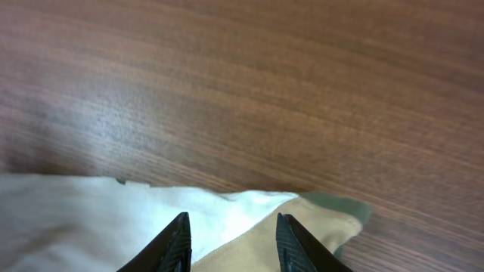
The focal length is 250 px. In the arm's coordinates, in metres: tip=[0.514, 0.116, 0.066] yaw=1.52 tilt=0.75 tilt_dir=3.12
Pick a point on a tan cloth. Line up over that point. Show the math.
Tan cloth: at (247, 254)
Going straight down, the gripper lands at: (242, 221)
Error right in the picture ≈ 0.003 m
Error up in the picture ≈ -0.021 m
Picture right, in the arm's axes = (cos(yaw), sin(yaw)) = (cos(1.52), sin(1.52)) = (0.051, 0.999)
Picture up, in the arm's axes = (-sin(yaw), cos(yaw)) = (-0.999, 0.051)
Move = error right · picture right + error up · picture up = 0.003 · (0.051, 0.999) + (-0.021) · (-0.999, 0.051) = (0.021, 0.002) m
Goal = tip + move = (0.514, 0.116) + (0.021, 0.002) = (0.535, 0.118) m
Length of the move = √(0.021² + 0.002²) = 0.021 m
Lined up already (within 0.02 m)? 0.021 ≥ 0.02, so no
